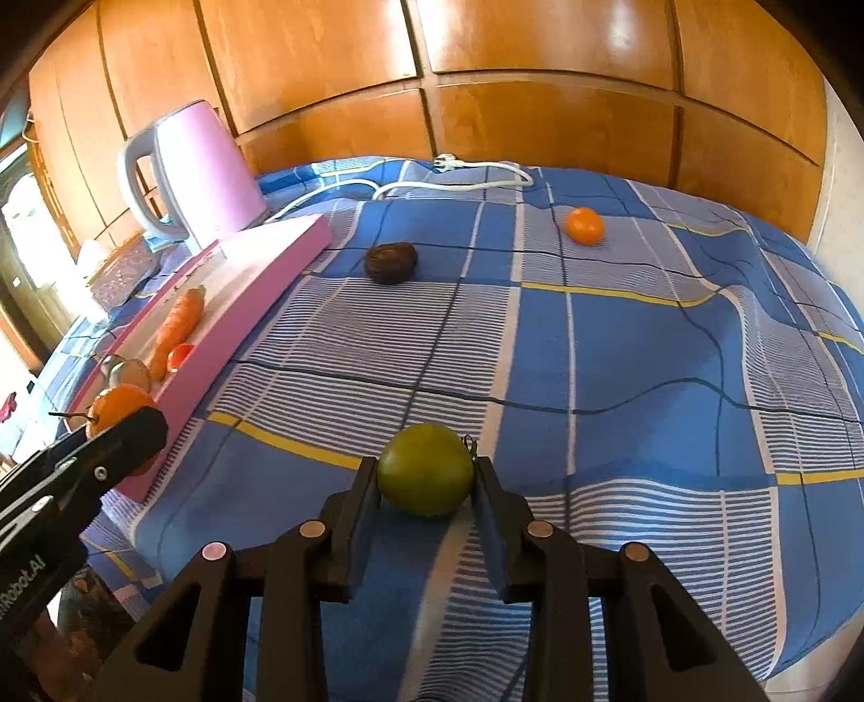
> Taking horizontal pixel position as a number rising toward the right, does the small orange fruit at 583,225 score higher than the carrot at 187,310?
yes
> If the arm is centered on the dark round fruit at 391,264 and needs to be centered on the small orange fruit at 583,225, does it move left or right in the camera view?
right
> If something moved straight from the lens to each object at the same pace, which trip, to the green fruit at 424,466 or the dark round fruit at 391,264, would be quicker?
the green fruit
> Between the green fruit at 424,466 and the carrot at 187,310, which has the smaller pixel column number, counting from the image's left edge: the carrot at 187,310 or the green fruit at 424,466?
the carrot
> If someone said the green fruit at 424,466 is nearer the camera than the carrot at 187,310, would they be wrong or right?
right
